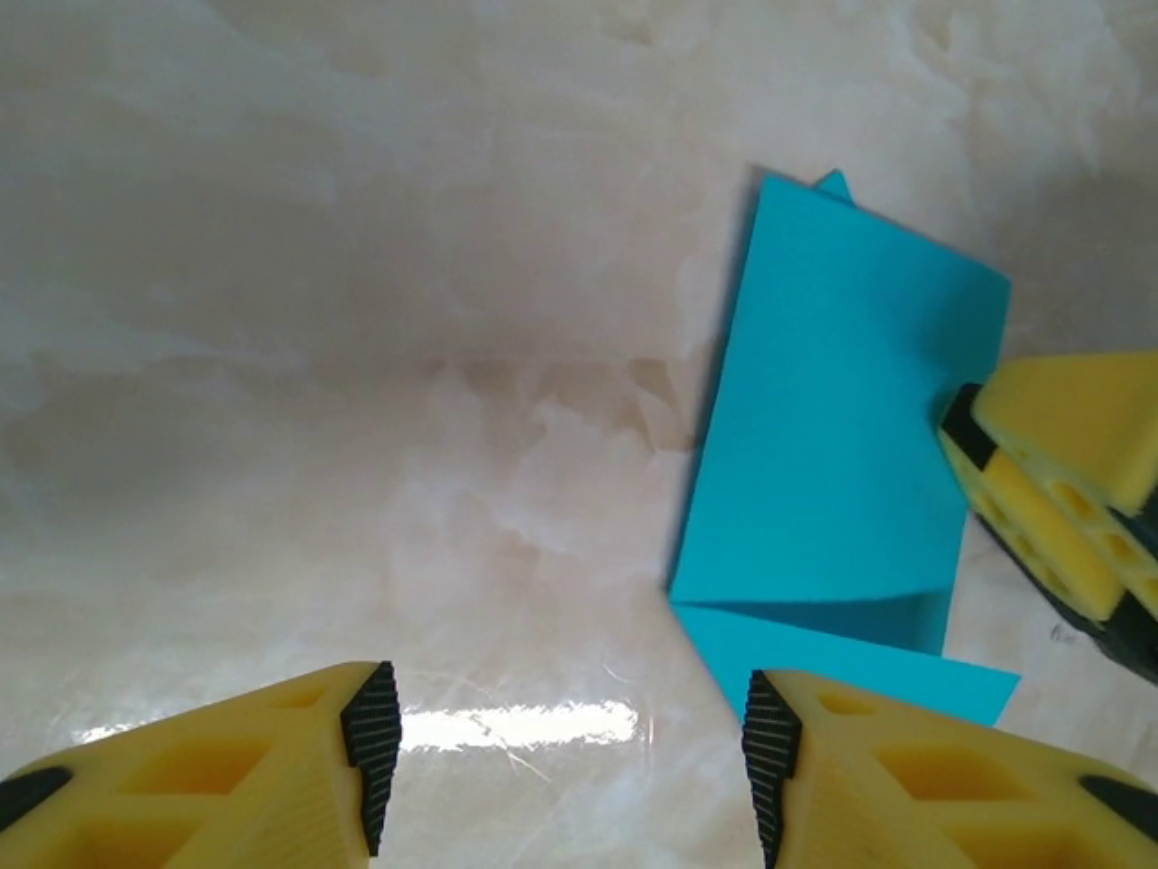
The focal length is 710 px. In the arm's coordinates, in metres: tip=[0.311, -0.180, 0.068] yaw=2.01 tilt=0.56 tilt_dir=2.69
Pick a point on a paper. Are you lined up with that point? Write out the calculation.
Paper: at (818, 547)
Spot straight below the gripper: (451, 580)
Error right in the image ≈ 0.093 m
Error up in the image ≈ -0.003 m
Image right, in the arm's axes = (cos(yaw), sin(yaw)) = (cos(2.01), sin(2.01)) = (-0.425, 0.905)
Image up, in the arm's axes = (-sin(yaw), cos(yaw)) = (-0.905, -0.425)
Move = error right × image right + error up × image up = 0.093 × (-0.425, 0.905) + (-0.003) × (-0.905, -0.425) = (-0.037, 0.085) m
New position = tip + move = (0.311, -0.180) + (-0.037, 0.085) = (0.274, -0.095) m
Length of the move = √((-0.037)² + 0.085²) = 0.093 m
Lined up (within 0.02 m)? 0.093 ≥ 0.02, so no
